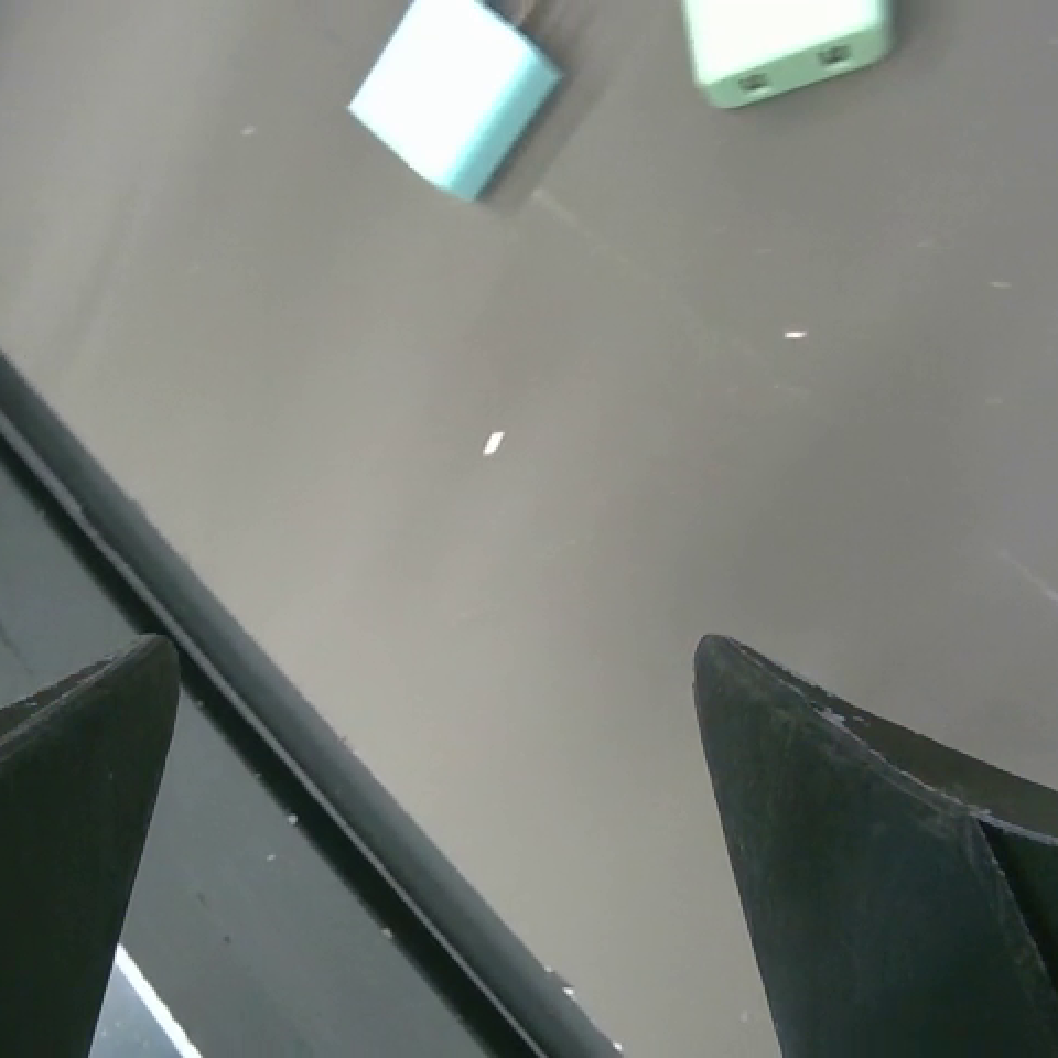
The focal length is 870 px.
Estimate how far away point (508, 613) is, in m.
0.267
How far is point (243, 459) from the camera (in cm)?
31.3
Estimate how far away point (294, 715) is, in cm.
31.8
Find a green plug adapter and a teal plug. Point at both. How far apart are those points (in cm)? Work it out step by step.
Green plug adapter: at (757, 49), depth ≈ 19.5 cm
Teal plug: at (459, 82), depth ≈ 22.9 cm
Difference across the image ≈ 6.8 cm
Depth difference = 22.9 − 19.5 = 3.4 cm
Distance = √(difference across the image² + depth difference²) = √(6.8² + 3.4²) = 7.6 cm
